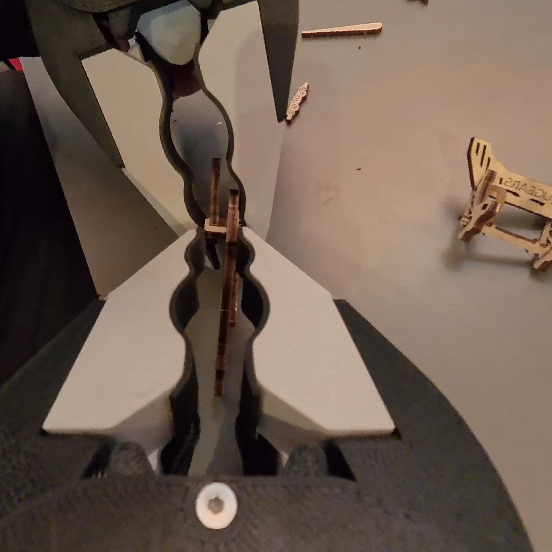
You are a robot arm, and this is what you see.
Q1. Less than 80 millimeters between the lens and pixel (146,237)?
Options: No | Yes
A1. No

Q2. Guess how far pixel (299,545) is from the lens.
Options: 22 millimeters | 33 millimeters | 48 millimeters
A2. 48 millimeters

Q3. What's the depth to pixel (249,392)?
Options: 75 millimeters | 107 millimeters
A3. 75 millimeters

Q4. Please compute the straight-line distance between pixel (146,237) and pixel (495,365).
Options: 107 millimeters | 181 millimeters
A4. 181 millimeters

